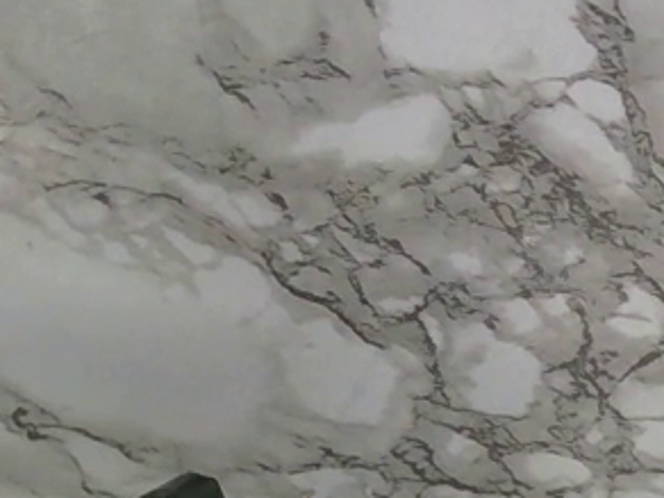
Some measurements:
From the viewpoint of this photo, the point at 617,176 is two hundred seventy-two millimetres away.
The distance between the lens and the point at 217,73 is two hundred fifty-six millimetres.
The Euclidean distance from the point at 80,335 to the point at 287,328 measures forty-eight millimetres.
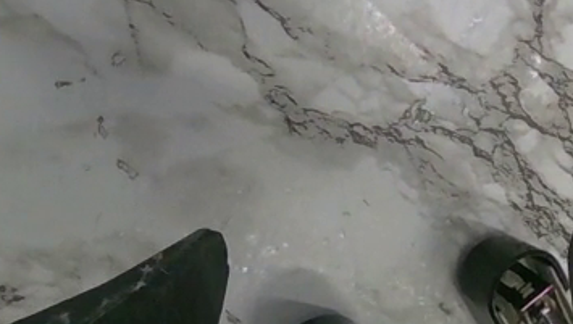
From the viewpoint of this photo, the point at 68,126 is one hundred eighty-seven millimetres away.
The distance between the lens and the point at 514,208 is two hundred twenty-five millimetres.
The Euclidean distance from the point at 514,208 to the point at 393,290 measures forty-nine millimetres.
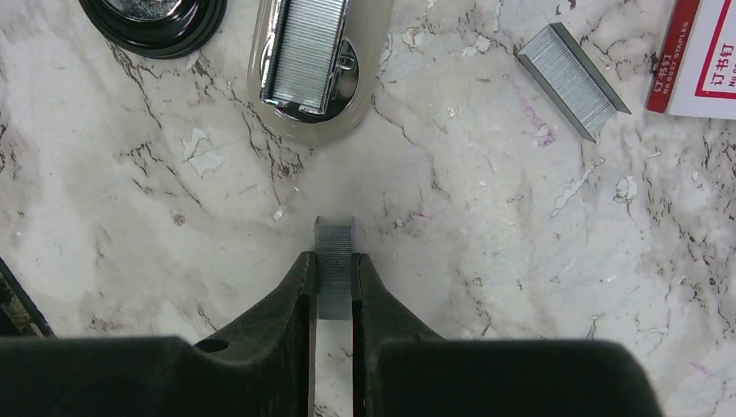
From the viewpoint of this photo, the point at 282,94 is one hundred four millimetres away.
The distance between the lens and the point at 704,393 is one hundred seventy-one millimetres.
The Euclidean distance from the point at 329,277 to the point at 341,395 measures fifty-seven millimetres.
